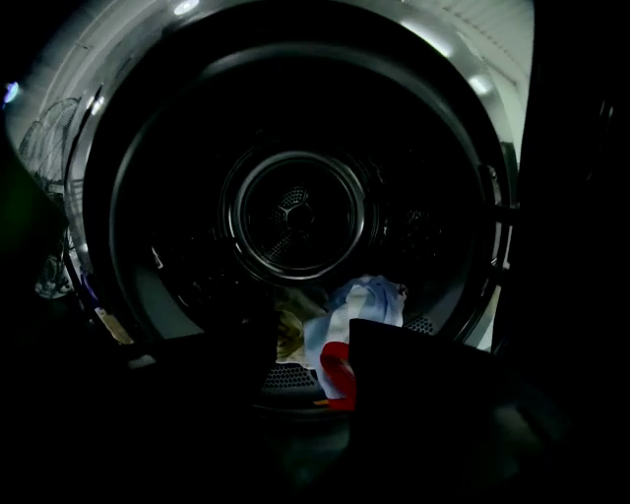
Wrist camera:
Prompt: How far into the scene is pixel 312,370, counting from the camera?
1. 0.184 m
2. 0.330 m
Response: 1.

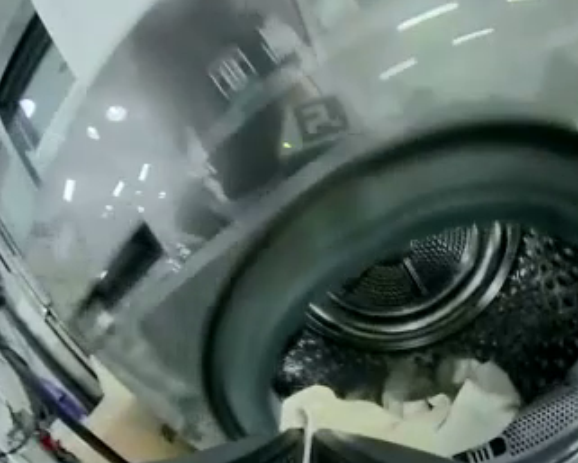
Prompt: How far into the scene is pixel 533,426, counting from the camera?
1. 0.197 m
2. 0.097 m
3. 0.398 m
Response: 1.

